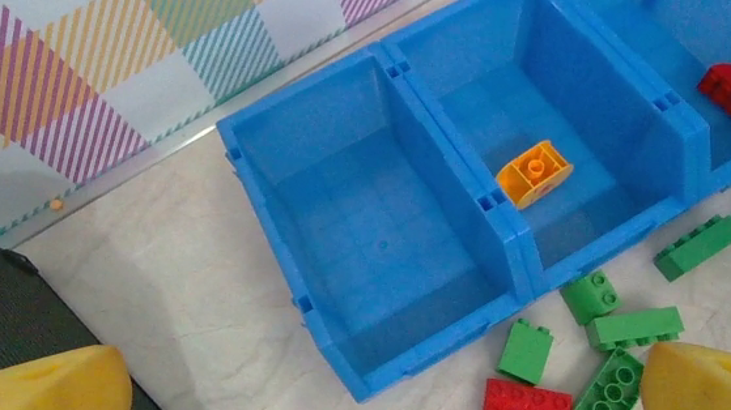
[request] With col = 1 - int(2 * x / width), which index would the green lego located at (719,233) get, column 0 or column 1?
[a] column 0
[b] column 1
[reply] a
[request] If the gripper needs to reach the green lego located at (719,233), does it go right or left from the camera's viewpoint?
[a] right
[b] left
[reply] a
